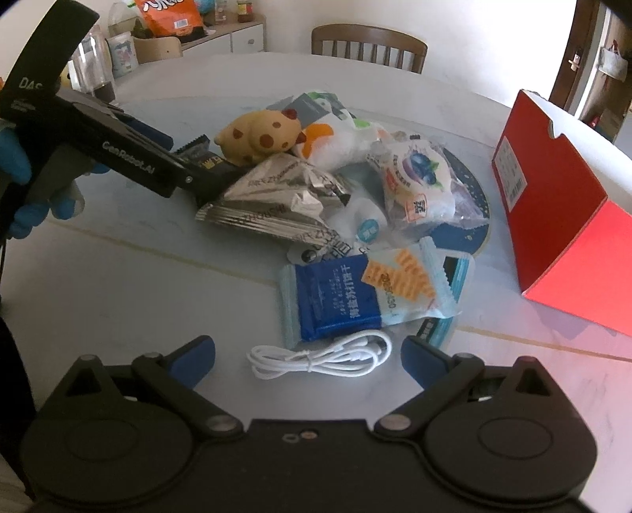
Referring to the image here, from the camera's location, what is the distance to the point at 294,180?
19.0 centimetres

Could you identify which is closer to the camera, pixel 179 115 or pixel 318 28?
pixel 179 115

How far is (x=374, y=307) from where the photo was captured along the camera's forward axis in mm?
146

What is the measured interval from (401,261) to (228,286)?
10.7 cm

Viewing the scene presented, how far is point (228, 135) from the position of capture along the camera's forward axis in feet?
0.74

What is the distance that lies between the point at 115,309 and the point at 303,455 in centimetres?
17.8

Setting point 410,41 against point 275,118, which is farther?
point 410,41

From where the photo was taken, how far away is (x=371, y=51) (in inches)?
34.55

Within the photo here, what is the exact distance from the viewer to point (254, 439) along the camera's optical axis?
0.05 meters

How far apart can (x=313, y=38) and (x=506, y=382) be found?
1172 mm

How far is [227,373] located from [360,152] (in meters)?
0.20

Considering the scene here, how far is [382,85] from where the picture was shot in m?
0.42

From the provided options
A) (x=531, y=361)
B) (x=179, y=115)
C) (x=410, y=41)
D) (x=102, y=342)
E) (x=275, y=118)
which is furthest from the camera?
(x=410, y=41)

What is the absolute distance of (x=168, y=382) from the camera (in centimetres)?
6.5

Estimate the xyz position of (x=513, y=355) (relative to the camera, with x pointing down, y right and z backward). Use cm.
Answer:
(6.8, 14.1, -15.3)

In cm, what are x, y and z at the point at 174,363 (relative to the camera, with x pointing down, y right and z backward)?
(3.4, -4.3, -8.1)

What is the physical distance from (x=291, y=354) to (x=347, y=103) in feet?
1.15

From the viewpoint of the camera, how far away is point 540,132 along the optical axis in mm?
171

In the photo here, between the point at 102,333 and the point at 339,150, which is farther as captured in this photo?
the point at 339,150

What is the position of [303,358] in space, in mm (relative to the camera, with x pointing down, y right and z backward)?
(52, -3, -143)

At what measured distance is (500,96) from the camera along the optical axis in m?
0.83

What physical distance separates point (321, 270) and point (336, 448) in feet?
0.40

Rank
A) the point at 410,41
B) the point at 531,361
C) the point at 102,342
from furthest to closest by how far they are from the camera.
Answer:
1. the point at 410,41
2. the point at 102,342
3. the point at 531,361
